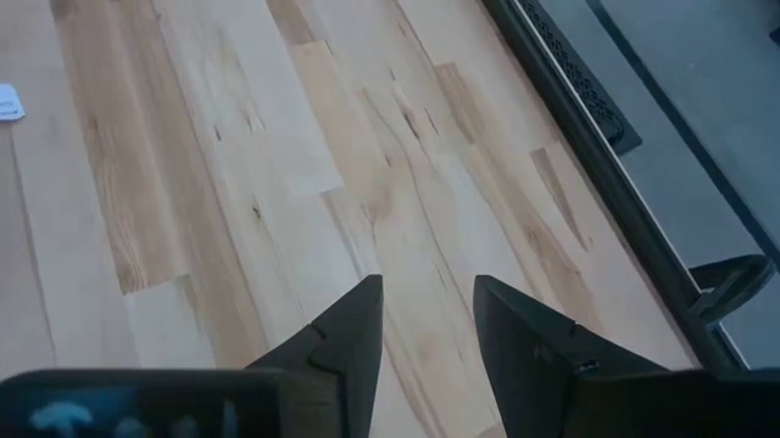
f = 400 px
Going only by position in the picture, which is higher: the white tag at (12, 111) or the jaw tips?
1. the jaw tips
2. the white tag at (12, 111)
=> 2
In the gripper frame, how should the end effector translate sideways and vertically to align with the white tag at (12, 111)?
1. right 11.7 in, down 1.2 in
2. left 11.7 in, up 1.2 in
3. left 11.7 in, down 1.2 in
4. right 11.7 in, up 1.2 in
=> 2
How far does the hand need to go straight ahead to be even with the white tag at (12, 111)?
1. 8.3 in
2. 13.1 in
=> 1
